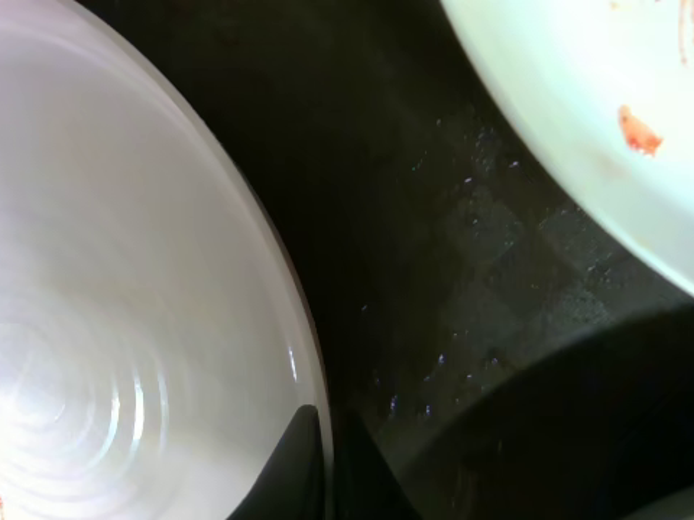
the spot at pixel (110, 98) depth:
9.8cm
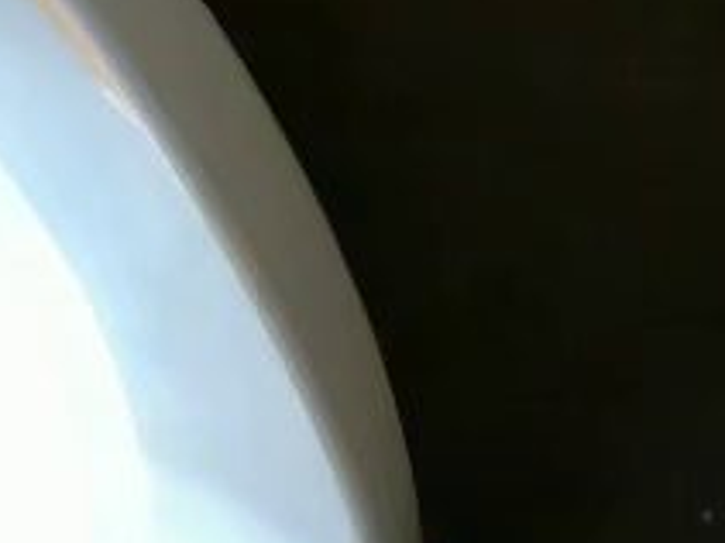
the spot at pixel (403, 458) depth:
8.6cm
